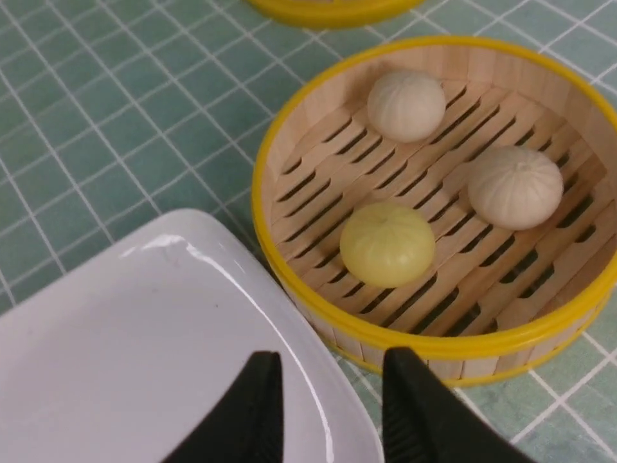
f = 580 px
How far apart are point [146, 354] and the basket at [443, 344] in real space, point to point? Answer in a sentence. The real-world distance between point [146, 354] and the basket at [443, 344] is approximately 19.4 cm.
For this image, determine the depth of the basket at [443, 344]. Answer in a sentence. The basket at [443, 344] is at a depth of 28.7 cm.
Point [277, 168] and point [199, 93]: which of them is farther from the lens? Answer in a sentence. Depth comparison of point [277, 168] and point [199, 93]: the farther is point [199, 93].
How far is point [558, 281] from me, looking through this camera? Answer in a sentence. The range from the camera to point [558, 281] is 33.1 cm.
